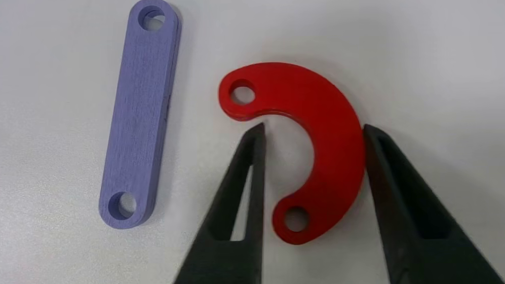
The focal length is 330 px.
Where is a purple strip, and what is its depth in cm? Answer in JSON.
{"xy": [140, 113], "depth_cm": 12.1}
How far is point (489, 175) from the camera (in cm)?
12.6
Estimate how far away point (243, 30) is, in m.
0.133
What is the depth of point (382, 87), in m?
0.130
